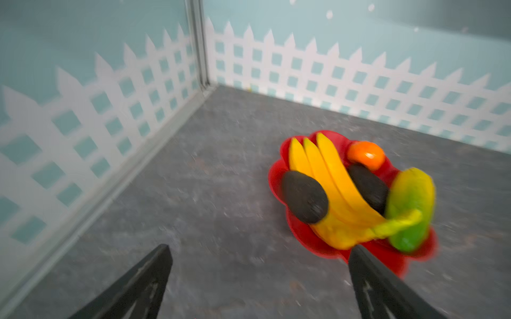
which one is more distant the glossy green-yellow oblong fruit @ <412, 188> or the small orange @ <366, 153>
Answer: the small orange
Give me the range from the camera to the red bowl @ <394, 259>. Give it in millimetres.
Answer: about 229 mm
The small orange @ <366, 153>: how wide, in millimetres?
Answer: about 41 mm
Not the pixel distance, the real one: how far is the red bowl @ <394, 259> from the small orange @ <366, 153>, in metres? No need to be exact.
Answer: about 0.16 m
